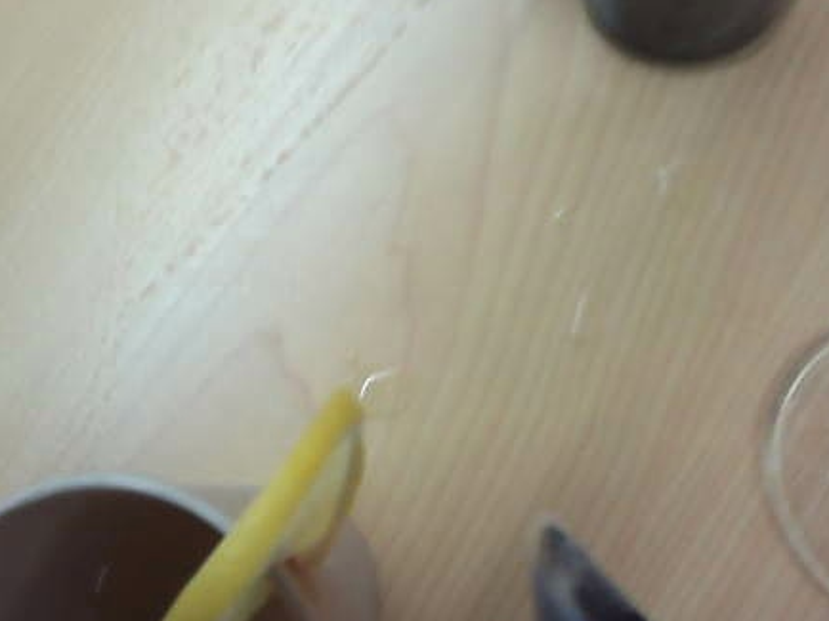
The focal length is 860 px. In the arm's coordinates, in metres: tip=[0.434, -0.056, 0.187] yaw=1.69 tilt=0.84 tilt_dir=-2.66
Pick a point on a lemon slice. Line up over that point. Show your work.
Lemon slice: at (258, 543)
Going straight down, the gripper lands at: (477, 499)
Offset right in the picture ≈ -0.006 m
Offset up in the picture ≈ 0.000 m
Picture right, in the arm's axes = (cos(yaw), sin(yaw)) = (cos(1.69), sin(1.69)) = (-0.119, 0.993)
Picture up, in the arm's axes = (-sin(yaw), cos(yaw)) = (-0.993, -0.119)
Move = offset right × picture right + offset up × picture up = -0.006 × (-0.119, 0.993) + 0.000 × (-0.993, -0.119) = (0.001, -0.006) m
Goal = tip + move = (0.434, -0.056) + (0.001, -0.006) = (0.435, -0.062) m
Length of the move = √(0.001² + (-0.006)²) = 0.006 m
Already lined up (within 0.02 m)? 0.006 < 0.02, so yes
